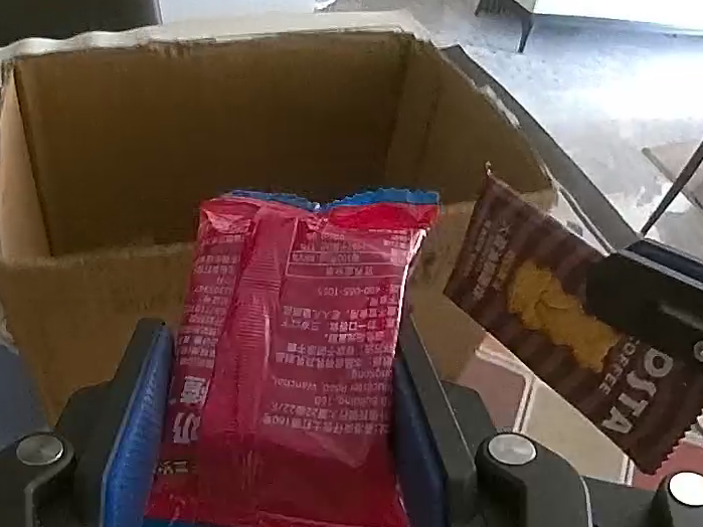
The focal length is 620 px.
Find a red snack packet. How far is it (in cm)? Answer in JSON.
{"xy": [278, 416], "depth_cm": 10.3}
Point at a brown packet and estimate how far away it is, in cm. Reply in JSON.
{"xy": [518, 276], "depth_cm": 17.0}
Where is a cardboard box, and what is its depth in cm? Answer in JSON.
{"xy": [116, 144], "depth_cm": 34.2}
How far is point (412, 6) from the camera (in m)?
2.576
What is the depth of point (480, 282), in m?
0.182
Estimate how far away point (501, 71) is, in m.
2.192
